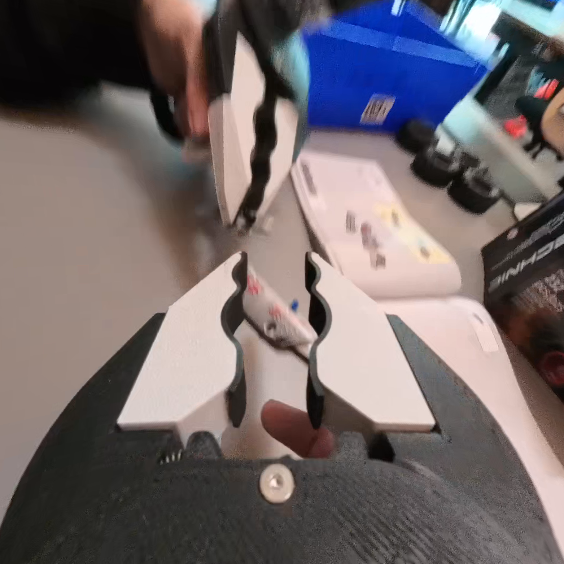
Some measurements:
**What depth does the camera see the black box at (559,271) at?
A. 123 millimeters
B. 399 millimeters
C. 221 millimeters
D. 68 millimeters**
C

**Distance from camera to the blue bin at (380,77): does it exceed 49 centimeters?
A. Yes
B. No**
B

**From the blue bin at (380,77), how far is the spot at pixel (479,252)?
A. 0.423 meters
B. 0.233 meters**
B

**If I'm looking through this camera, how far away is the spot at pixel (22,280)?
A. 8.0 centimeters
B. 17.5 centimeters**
B

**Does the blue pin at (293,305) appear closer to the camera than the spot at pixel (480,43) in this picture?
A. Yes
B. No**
A

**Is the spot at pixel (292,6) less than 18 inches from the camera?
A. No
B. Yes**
B

